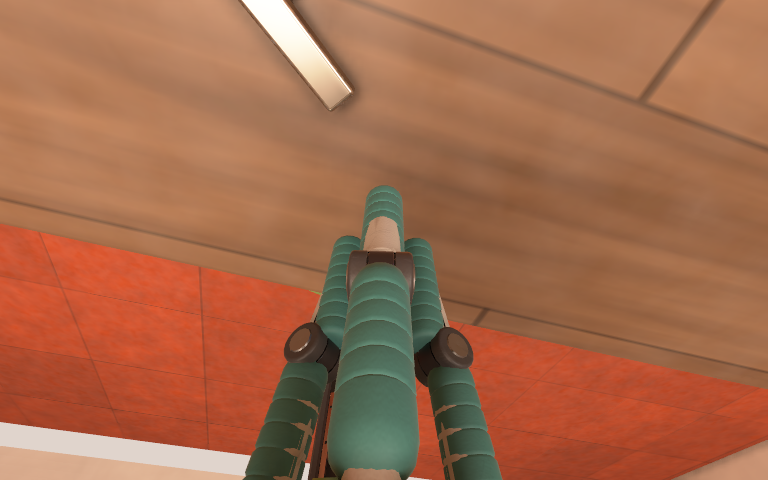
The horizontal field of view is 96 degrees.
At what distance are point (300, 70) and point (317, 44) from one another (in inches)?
0.46

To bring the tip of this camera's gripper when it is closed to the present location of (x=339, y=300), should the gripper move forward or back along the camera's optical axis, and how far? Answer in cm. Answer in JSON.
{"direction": "back", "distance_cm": 1.8}

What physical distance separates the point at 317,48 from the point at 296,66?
0.011m

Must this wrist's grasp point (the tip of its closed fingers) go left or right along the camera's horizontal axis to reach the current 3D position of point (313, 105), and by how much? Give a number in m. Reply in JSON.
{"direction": "left", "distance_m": 0.030}

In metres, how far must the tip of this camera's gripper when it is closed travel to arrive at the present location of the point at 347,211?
0.059

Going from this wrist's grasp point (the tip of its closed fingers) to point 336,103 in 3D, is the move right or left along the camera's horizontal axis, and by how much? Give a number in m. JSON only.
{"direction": "left", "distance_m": 0.019}

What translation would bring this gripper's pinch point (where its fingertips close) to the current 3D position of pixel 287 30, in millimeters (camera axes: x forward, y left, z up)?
(-7, 35, 81)

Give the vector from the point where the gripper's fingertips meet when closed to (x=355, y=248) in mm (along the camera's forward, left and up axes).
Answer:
(4, 11, 1)

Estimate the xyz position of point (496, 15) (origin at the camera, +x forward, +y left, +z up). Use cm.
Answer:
(12.9, -4.2, 8.4)

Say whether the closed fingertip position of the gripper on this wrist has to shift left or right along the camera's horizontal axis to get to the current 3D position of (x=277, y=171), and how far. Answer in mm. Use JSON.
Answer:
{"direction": "left", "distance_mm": 52}

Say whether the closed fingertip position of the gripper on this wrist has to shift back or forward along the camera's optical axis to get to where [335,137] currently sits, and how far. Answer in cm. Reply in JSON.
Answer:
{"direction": "forward", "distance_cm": 2.7}

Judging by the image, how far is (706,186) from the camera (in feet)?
0.560

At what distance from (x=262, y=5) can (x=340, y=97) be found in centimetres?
4.0

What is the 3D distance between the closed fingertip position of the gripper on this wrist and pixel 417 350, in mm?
40

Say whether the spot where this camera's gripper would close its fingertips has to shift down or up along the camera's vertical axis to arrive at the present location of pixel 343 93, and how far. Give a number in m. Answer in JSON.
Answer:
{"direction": "up", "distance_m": 0.063}

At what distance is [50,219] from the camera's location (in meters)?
0.193

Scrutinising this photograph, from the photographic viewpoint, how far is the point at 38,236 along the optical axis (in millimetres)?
1246

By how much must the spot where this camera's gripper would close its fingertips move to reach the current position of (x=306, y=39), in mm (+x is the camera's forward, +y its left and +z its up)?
(-5, 28, 78)

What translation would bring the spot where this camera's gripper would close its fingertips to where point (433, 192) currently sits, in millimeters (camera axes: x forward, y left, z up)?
(44, -26, 29)

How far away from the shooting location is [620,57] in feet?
0.447
